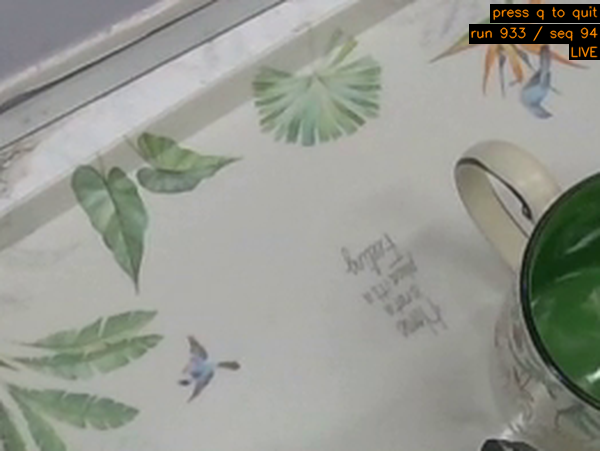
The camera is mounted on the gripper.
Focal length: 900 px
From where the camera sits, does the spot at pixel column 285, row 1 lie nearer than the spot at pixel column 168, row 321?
no
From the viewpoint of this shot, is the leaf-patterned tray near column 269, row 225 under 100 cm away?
yes
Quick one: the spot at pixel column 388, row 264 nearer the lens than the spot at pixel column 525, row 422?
no
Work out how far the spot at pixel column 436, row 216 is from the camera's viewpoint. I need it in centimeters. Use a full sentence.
The estimated depth of the spot at pixel column 436, row 216 from the camera is 46.2 cm.
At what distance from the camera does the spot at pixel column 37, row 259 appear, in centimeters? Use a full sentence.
The spot at pixel column 37, row 259 lies at roughly 48.3 cm from the camera.
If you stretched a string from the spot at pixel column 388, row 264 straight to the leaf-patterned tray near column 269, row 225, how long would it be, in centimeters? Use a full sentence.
Measured in 3D, the distance from the spot at pixel column 388, row 264 to the leaf-patterned tray near column 269, row 225 is 6.6 cm.
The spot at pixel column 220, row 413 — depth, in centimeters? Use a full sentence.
The spot at pixel column 220, row 413 appears at a camera distance of 43.4 cm.
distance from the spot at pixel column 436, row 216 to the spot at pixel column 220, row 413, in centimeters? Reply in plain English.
Straight-line distance, the spot at pixel column 436, row 216 to the spot at pixel column 220, row 413: 14.7 cm.
